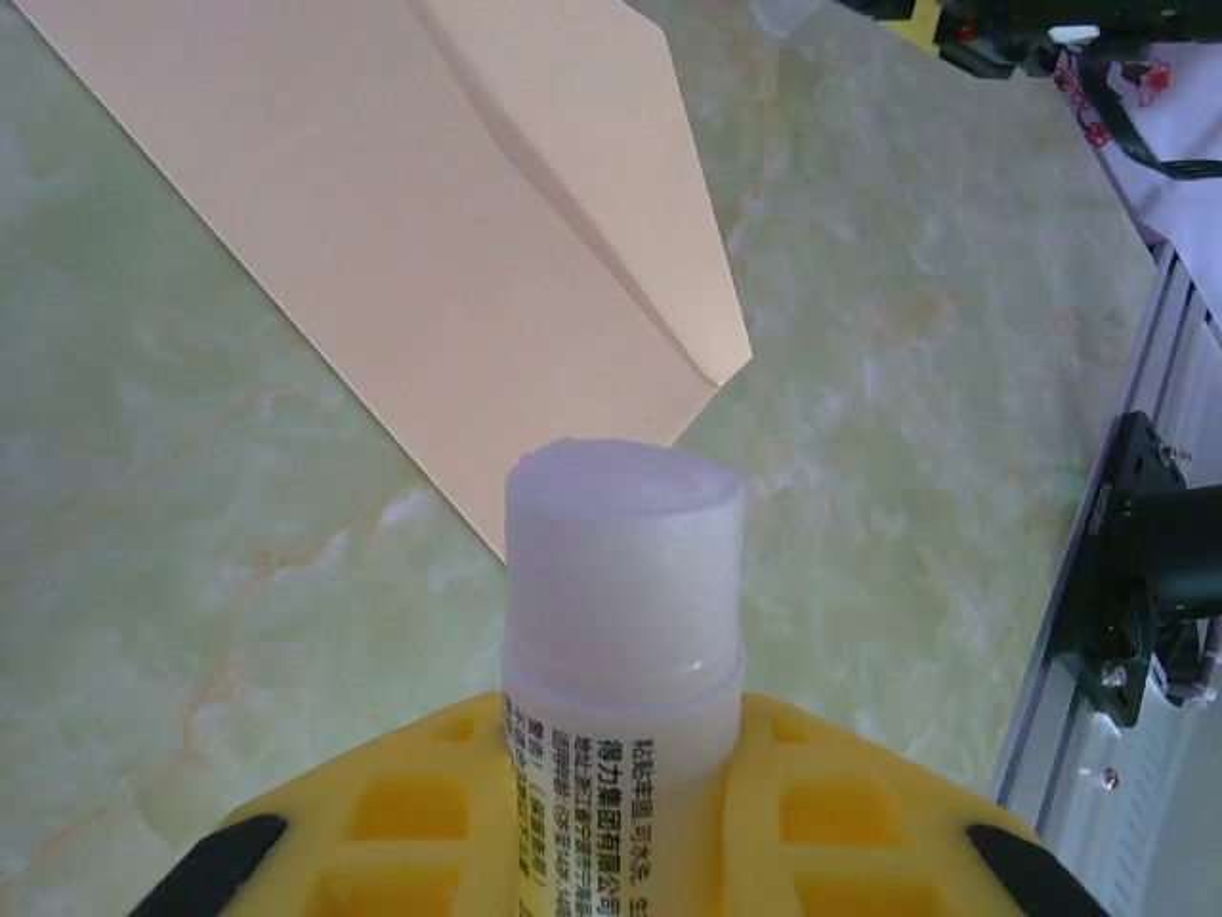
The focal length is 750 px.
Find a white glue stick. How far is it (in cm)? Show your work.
Pixel: (621, 654)
Endpoints: (503, 678), (743, 678)
Apparent size = 743 - 503 = 240 px
Real size ≈ 2.3 cm
Depth = focal length * real size / apparent size = 750 * 2.3 / 240 = 7.2 cm
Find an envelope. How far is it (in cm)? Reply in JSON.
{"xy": [461, 190], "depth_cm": 23.6}
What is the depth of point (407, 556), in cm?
20.2
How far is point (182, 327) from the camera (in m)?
0.183
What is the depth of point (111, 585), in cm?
16.4
